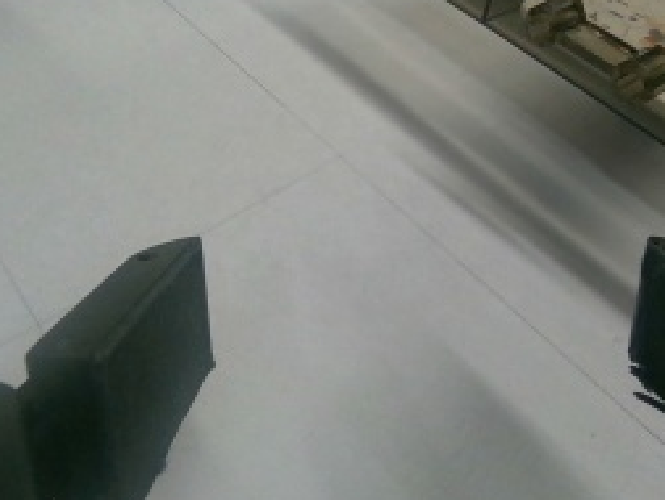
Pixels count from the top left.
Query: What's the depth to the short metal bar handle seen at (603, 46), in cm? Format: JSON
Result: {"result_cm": 12.3}
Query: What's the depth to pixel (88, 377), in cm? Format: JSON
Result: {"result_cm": 6.4}
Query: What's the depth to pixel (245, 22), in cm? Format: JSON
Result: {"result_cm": 21.9}
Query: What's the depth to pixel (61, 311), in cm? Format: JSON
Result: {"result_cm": 14.6}
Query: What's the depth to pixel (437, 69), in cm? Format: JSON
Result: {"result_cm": 20.6}
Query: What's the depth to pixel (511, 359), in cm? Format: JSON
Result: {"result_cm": 14.0}
